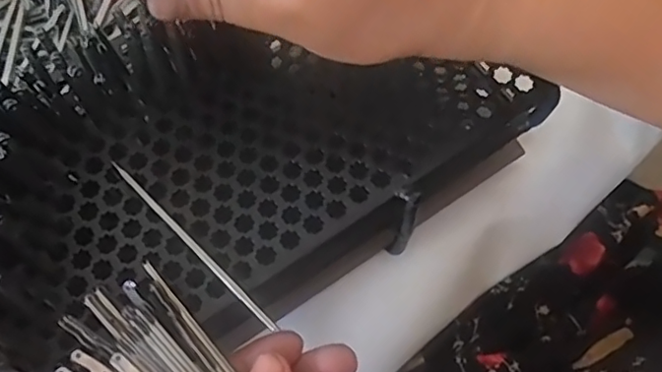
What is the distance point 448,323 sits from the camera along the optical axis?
13.17 inches

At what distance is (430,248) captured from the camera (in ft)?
1.047

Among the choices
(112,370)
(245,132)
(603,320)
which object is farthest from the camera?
(603,320)

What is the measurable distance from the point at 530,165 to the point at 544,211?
0.030 m

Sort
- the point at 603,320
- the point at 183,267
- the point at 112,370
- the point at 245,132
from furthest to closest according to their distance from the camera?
the point at 603,320 > the point at 245,132 > the point at 183,267 > the point at 112,370

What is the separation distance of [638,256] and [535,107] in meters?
0.119

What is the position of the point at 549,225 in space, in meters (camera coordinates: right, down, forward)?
(0.131, 0.024, 0.345)

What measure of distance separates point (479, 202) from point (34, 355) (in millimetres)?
229

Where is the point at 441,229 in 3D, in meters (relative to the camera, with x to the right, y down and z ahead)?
(0.062, 0.024, 0.320)

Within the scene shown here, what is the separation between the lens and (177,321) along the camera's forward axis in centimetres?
22.5

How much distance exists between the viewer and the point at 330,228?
245 mm

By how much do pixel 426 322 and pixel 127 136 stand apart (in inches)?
7.46

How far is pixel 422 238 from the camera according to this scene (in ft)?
1.043

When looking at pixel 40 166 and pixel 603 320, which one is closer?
pixel 40 166

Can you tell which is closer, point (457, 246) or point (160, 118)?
point (160, 118)

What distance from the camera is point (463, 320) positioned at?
1.136 feet

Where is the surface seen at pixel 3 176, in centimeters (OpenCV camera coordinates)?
(-14.6, -0.4, 25.7)

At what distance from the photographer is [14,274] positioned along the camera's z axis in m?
0.242

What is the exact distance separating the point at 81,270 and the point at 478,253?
0.209m

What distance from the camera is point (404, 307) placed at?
0.320m

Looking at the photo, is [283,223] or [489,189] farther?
[489,189]

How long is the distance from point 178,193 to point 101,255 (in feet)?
0.135

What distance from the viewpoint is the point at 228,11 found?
20.9cm
